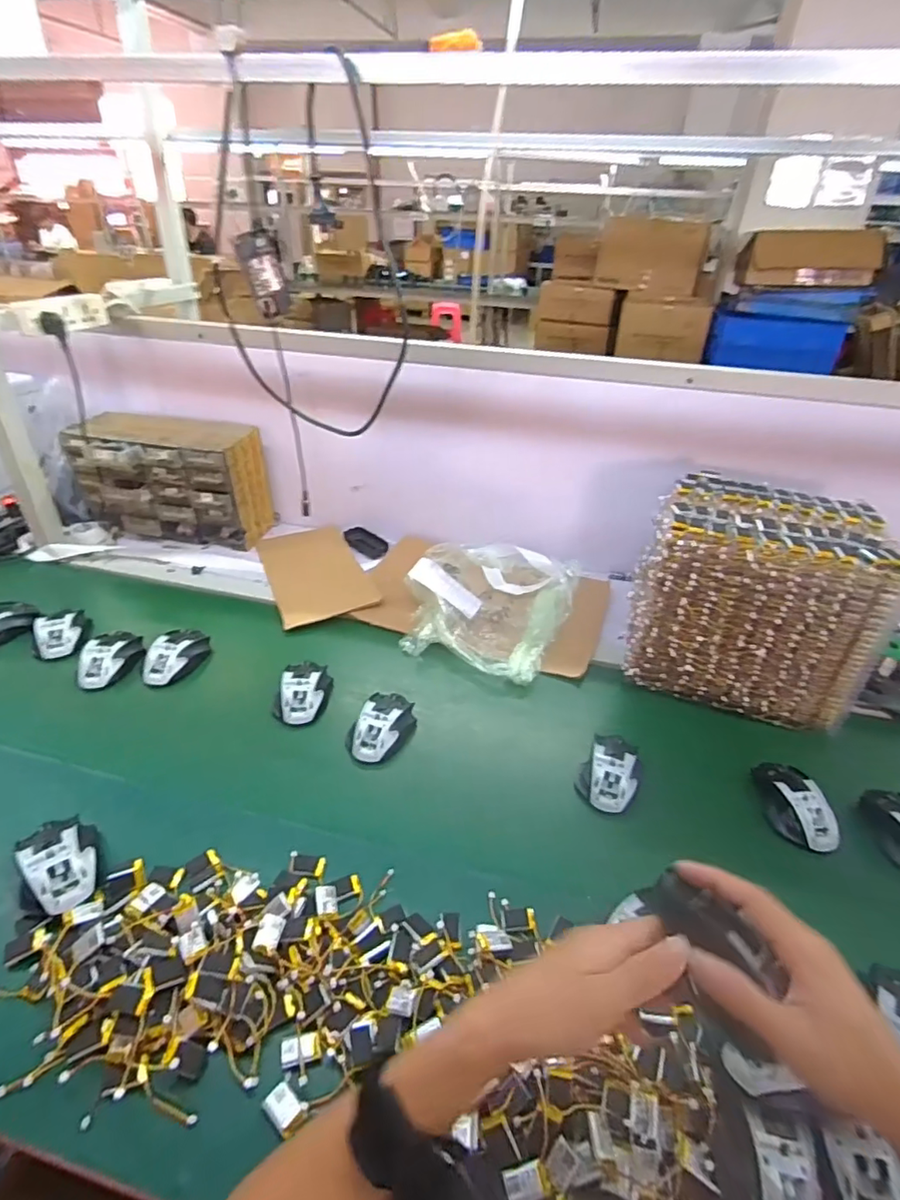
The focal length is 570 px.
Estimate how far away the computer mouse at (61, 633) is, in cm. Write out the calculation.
Edge pixels: (31, 630), (91, 630)
Physical span ≈ 9.4 cm
Span in pixels = 91 - 31 = 60 px
Depth = focal length * physical span / span in pixels = 570 * 9.4 / 60 = 89.3 cm
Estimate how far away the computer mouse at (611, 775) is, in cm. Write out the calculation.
Edge pixels: (626, 741), (594, 810)
Physical span ≈ 9.6 cm
Span in pixels = sqrt((626 - 594)^2 + (810 - 741)^2) = 76 px
Depth = focal length * physical span / span in pixels = 570 * 9.6 / 76 = 72.0 cm
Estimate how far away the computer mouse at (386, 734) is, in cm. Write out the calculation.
Edge pixels: (401, 695), (363, 766)
Physical span ≈ 10.9 cm
Span in pixels = sqrt((401 - 363)^2 + (766 - 695)^2) = 81 px
Depth = focal length * physical span / span in pixels = 570 * 10.9 / 81 = 76.7 cm
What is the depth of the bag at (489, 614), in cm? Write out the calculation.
Edge pixels: (408, 574), (565, 619)
Physical span ≈ 29.0 cm
Span in pixels = sqrt((565 - 408)^2 + (619 - 574)^2) = 163 px
Depth = focal length * physical span / span in pixels = 570 * 29.0 / 163 = 101.4 cm
